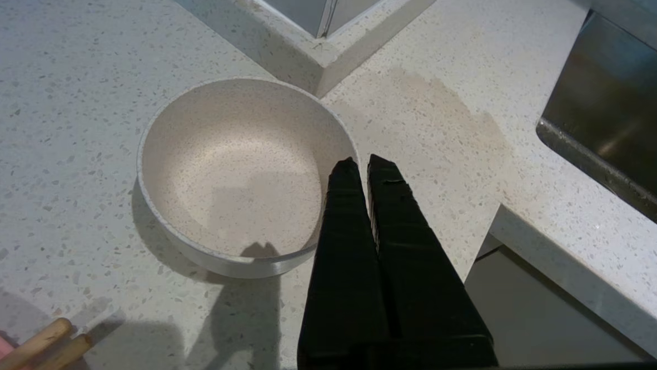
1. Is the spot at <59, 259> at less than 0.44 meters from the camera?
yes
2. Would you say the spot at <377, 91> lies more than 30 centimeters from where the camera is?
yes
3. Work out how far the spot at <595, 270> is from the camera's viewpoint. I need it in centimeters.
31
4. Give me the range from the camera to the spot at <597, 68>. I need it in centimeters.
61
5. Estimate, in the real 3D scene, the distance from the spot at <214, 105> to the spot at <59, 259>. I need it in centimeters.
13
